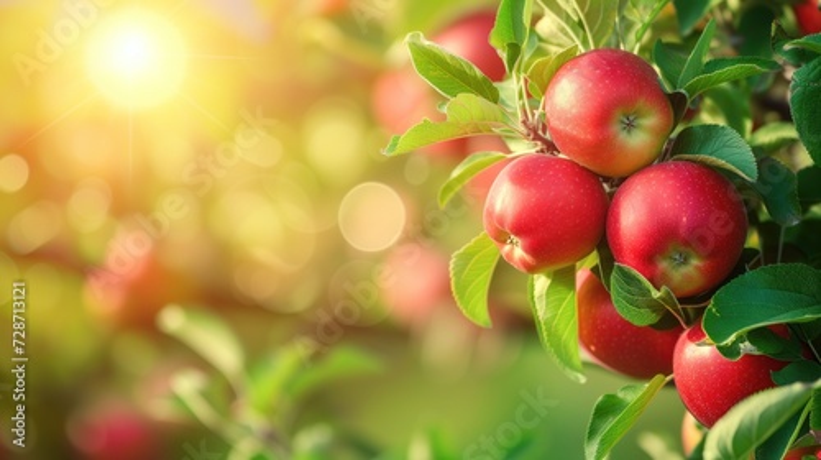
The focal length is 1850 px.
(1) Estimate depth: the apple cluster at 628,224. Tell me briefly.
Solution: I'd say 96.6 centimetres.
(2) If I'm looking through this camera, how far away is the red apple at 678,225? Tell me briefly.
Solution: Roughly 96.5 centimetres from the viewpoint.
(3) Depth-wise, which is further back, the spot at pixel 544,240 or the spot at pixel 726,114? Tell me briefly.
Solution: the spot at pixel 726,114
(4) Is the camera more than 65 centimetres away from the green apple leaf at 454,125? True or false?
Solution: True.
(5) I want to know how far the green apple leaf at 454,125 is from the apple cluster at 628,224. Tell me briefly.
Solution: Roughly 11.1 centimetres in a straight line.
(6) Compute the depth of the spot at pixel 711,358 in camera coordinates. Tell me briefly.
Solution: The camera is 96.9 centimetres from the spot at pixel 711,358.
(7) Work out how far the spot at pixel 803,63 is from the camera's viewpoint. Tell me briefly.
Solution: About 98.0 centimetres.
